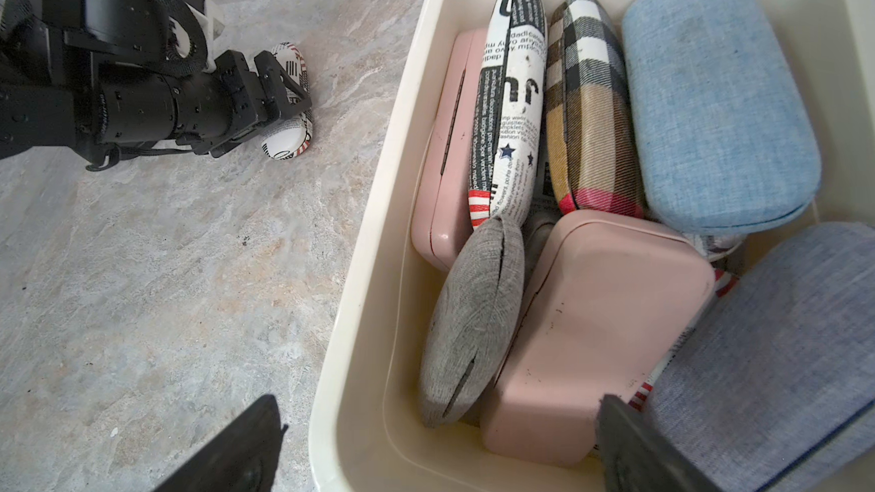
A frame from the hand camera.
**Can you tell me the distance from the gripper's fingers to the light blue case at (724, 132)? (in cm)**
Approx. 16.5 cm

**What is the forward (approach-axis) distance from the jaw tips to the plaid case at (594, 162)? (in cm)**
Approx. 10.6 cm

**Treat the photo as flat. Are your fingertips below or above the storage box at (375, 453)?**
Above

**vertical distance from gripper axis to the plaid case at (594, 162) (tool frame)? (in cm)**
3.3 cm up

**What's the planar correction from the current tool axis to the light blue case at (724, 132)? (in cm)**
12.9 cm right and 5.2 cm up

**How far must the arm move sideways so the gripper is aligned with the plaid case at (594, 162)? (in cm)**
8.2 cm right

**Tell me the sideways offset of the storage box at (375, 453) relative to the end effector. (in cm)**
3.1 cm left

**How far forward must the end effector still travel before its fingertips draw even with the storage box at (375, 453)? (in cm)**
Approx. 4.6 cm

